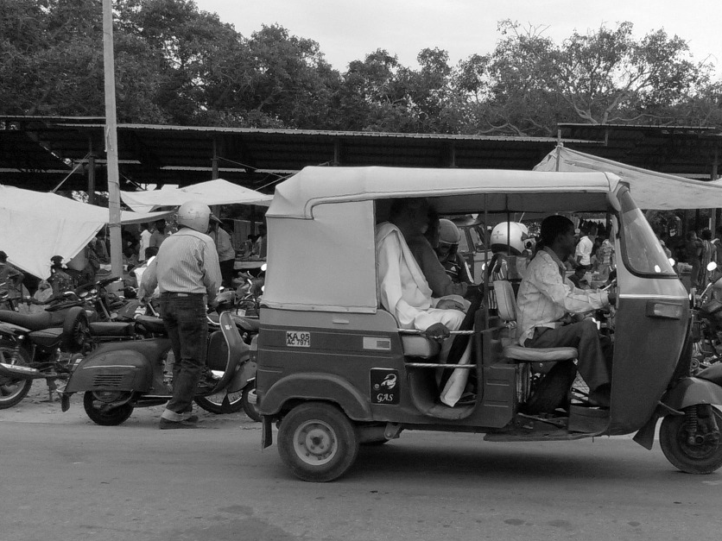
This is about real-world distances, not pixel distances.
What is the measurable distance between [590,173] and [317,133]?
1417 centimetres

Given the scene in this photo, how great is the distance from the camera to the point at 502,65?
108ft

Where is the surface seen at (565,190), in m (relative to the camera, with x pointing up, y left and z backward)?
(0.49, -1.24, -5.36)

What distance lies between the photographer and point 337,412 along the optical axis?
572 cm

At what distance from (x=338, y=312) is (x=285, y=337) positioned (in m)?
0.41

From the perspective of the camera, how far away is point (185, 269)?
7262mm

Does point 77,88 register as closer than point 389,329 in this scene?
No

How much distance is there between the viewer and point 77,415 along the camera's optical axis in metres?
8.54

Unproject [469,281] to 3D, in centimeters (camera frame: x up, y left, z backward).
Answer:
(-10, -93, -761)

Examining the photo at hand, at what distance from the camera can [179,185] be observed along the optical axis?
85.2ft

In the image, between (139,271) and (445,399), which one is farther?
(139,271)

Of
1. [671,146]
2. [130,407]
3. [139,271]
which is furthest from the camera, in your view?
[671,146]

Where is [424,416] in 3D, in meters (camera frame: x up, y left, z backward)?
(-0.92, -0.40, -5.58)

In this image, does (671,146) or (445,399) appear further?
(671,146)

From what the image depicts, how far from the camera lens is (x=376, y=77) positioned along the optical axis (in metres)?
32.5

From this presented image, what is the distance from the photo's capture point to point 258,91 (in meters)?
29.9

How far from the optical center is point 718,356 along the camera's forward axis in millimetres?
9326

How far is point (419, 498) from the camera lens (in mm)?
5346

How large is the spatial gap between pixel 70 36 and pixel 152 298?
21.1 metres

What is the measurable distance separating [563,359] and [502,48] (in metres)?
29.4

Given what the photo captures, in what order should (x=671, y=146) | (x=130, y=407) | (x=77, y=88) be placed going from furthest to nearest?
(x=77, y=88) > (x=671, y=146) > (x=130, y=407)

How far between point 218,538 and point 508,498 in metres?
1.76

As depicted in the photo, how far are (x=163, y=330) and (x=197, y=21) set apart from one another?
24297 mm
